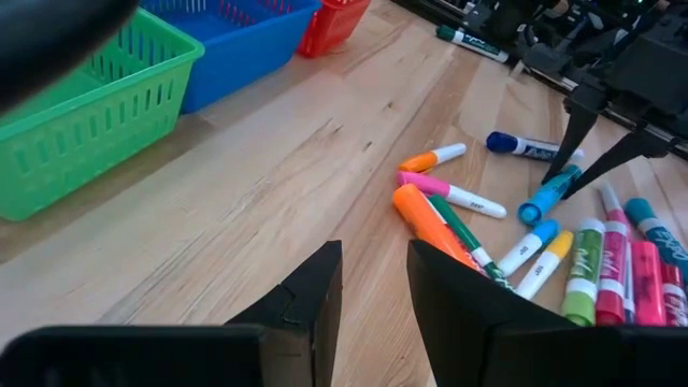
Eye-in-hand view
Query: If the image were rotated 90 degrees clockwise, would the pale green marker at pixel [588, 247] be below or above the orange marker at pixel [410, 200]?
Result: below
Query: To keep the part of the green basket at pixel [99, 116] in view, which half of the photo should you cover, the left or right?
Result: right
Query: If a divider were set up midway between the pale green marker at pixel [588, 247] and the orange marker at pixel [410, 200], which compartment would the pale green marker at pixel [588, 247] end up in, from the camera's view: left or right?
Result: right
